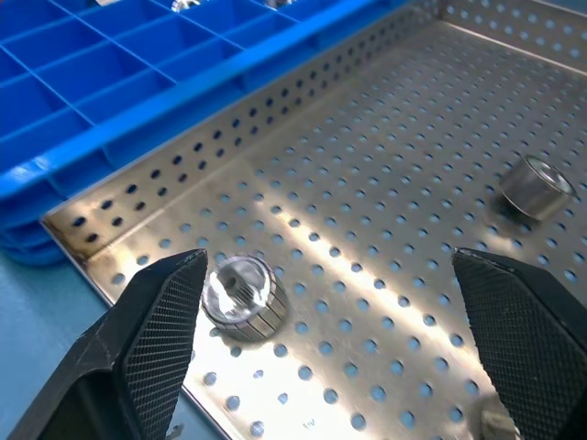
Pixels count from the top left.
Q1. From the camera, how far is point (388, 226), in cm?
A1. Around 23.5 centimetres

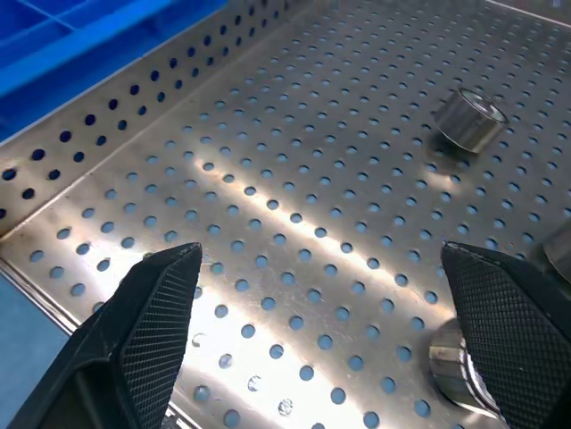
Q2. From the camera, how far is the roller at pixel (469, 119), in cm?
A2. Around 21.2 centimetres

